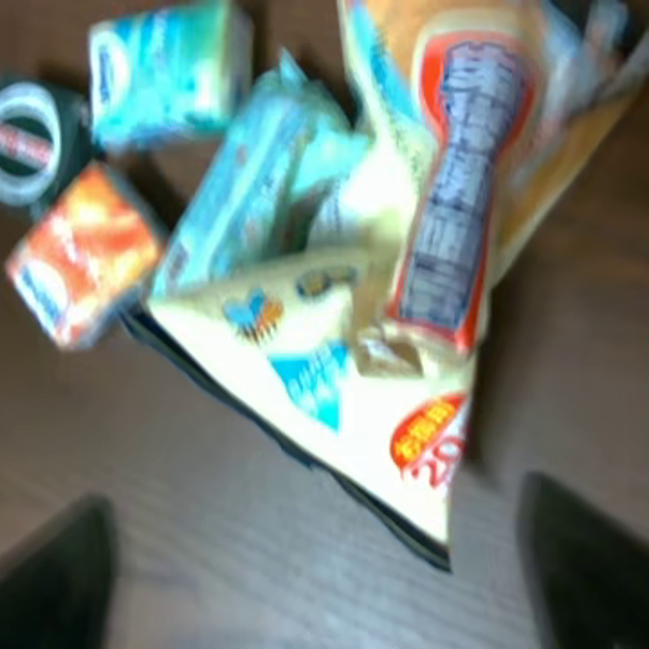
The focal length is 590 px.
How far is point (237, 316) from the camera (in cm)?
18.0
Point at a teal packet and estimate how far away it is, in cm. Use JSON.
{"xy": [168, 53], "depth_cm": 24.8}
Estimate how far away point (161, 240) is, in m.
0.26
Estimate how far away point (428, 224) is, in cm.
15.6
